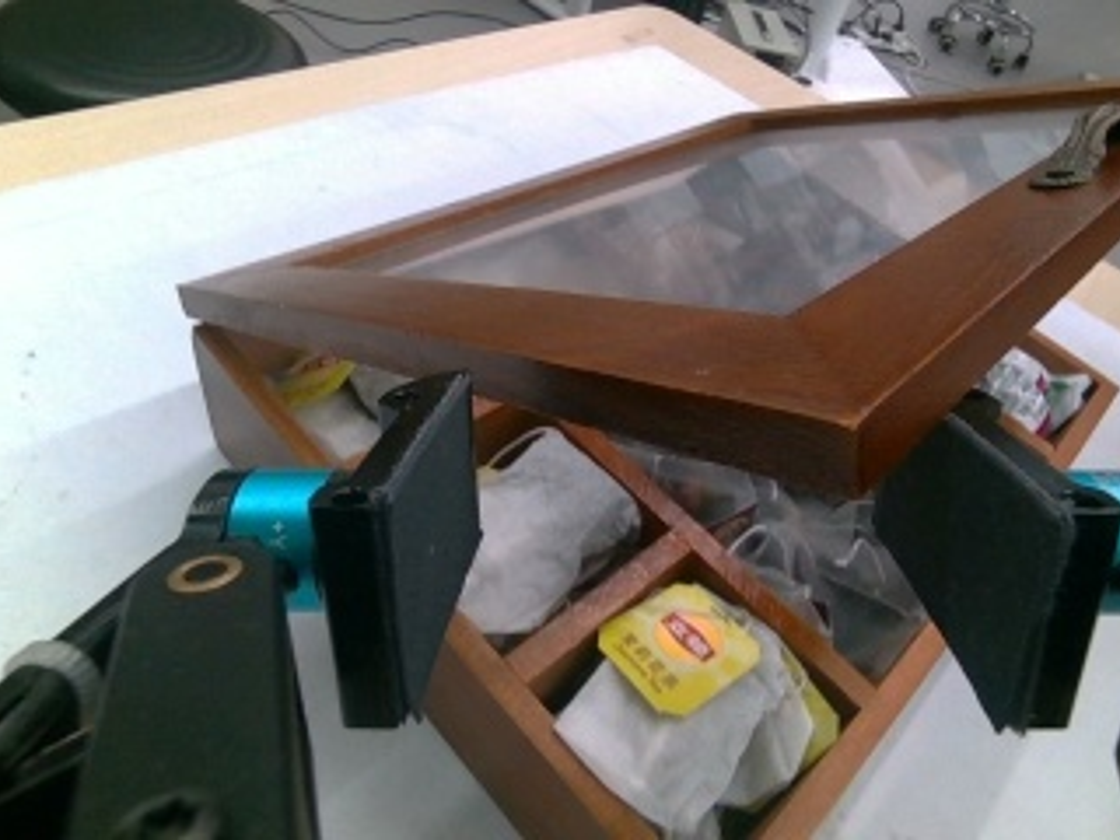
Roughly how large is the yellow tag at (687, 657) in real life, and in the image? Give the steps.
True size: about 2.6 cm
Opposite edges: (647, 602), (716, 695)
Size in pixels = sqrt((716 - 647)^2 + (695 - 602)^2) = 116 px
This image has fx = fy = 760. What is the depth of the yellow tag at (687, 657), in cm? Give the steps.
Distance from the camera = focal length * true size / size in pixels = 760 * 2.6 / 116 = 17.0 cm
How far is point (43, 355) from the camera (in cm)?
24.9
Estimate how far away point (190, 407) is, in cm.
24.8
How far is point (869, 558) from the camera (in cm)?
21.7
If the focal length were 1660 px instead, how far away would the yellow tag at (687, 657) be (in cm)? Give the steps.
Distance from the camera = focal length * true size / size in pixels = 1660 * 2.6 / 116 = 37.2 cm
